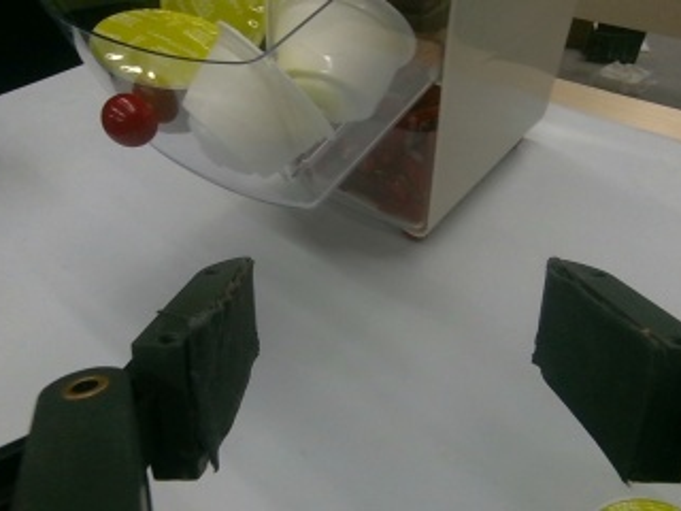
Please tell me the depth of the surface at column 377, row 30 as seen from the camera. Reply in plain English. Estimated at 0.162 m.
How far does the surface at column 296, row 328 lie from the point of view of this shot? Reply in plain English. Looks like 0.232 m.
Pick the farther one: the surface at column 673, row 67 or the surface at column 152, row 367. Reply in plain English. The surface at column 673, row 67 sits farther back.
